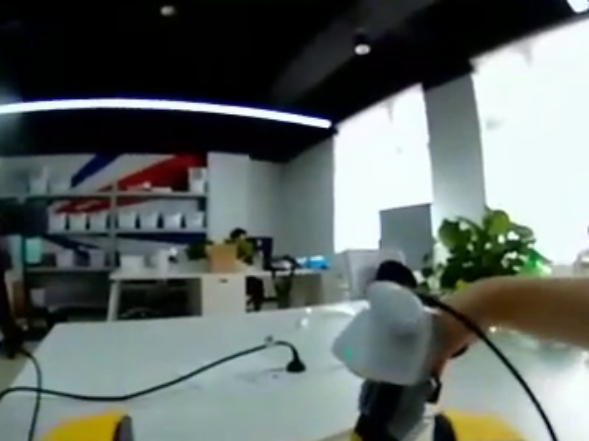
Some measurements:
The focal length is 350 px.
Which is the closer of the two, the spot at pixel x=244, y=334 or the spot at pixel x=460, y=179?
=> The spot at pixel x=244, y=334.
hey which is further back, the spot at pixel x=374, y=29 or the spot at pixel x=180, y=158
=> The spot at pixel x=180, y=158.
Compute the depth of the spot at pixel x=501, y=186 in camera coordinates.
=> 2.47m.
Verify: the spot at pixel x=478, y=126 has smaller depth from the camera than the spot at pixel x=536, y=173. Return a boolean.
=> False
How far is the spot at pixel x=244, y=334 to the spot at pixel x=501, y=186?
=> 2.50m.
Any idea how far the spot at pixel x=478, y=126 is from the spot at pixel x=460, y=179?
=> 0.51m.
